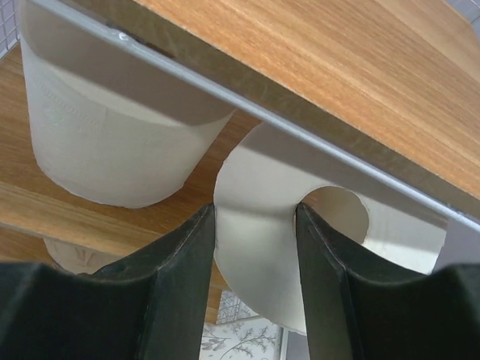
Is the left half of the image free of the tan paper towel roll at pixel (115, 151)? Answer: No.
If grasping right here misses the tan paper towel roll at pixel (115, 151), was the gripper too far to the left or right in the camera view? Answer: Right.
